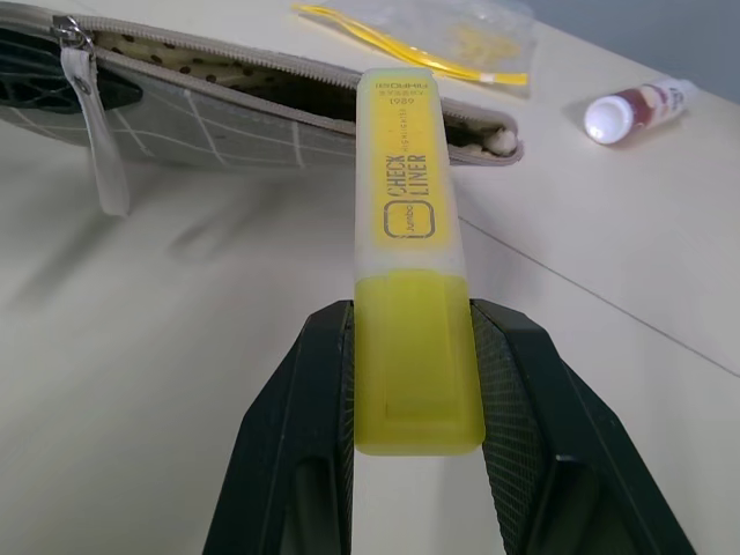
[request] For a 0.014 metres opening, is the yellow highlighter narrow enough? (yes/no)
[reply] No
[request] How far from the camera would you say the yellow highlighter is in m?
[reply] 0.101 metres
